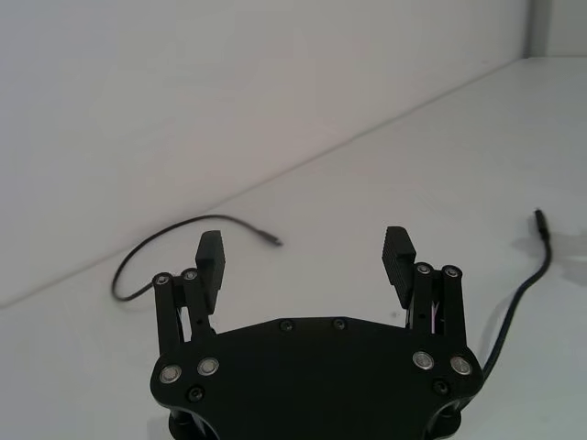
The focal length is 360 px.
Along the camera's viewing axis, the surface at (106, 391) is 11.8 inches out.
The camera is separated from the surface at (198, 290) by 5.6 inches.
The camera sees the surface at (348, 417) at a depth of 3.5 inches.
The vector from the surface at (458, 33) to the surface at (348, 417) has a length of 28.7 inches.
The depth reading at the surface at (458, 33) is 25.2 inches.
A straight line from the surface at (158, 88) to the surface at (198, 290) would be 13.9 inches long.
